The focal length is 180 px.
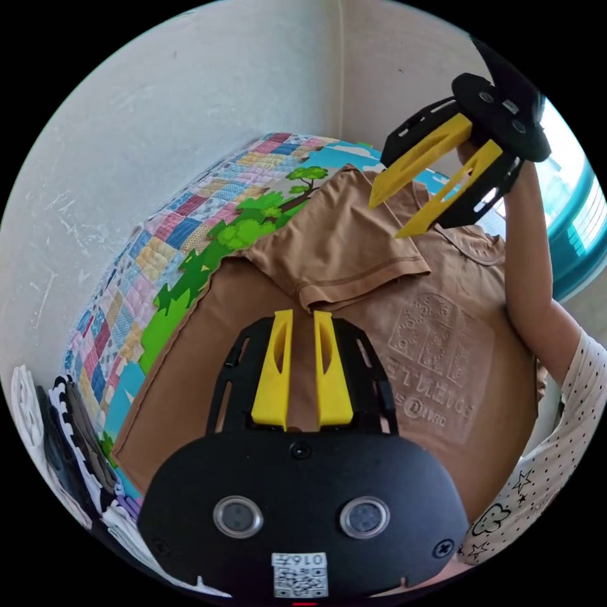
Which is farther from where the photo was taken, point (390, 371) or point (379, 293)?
point (379, 293)

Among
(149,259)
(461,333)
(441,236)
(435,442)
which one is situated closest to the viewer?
(435,442)

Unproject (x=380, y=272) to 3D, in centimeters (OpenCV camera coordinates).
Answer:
(12.9, -6.3, 28.7)

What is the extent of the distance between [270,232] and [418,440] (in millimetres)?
481

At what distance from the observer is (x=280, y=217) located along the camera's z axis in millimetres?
383

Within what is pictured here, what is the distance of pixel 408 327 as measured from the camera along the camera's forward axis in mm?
259

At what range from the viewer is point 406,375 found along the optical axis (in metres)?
0.235

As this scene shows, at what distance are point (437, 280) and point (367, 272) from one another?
0.147 meters

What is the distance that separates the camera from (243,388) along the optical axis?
70 millimetres

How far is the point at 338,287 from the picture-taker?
28.8cm

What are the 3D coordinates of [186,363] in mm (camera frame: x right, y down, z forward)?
(-217, 101, 275)

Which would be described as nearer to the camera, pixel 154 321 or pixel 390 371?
pixel 390 371

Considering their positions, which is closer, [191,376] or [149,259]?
[191,376]

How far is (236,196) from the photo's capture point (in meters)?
0.474

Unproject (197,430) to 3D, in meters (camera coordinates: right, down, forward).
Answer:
(-0.186, 0.211, 0.230)

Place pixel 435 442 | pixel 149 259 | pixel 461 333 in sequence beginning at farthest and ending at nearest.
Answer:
1. pixel 149 259
2. pixel 461 333
3. pixel 435 442

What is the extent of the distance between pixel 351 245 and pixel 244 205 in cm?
32.1

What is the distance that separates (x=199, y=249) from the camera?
38.3 cm

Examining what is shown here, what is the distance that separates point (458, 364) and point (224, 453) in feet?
1.108

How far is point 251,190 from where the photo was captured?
483 mm

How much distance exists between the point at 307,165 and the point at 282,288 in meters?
0.486

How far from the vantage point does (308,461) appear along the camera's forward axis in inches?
1.65

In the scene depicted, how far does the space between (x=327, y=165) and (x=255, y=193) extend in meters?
0.256
